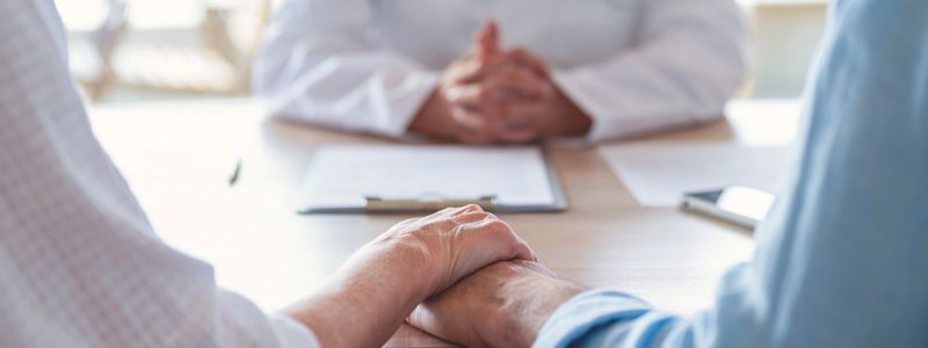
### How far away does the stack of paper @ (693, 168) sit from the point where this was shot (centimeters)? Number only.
152

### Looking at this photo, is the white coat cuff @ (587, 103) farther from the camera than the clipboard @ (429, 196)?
yes

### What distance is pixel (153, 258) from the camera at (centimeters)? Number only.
98

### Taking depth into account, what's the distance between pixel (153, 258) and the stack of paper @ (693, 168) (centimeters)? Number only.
68

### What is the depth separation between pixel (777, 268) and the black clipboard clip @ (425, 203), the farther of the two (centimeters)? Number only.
41

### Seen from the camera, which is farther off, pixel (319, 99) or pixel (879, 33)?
pixel (319, 99)

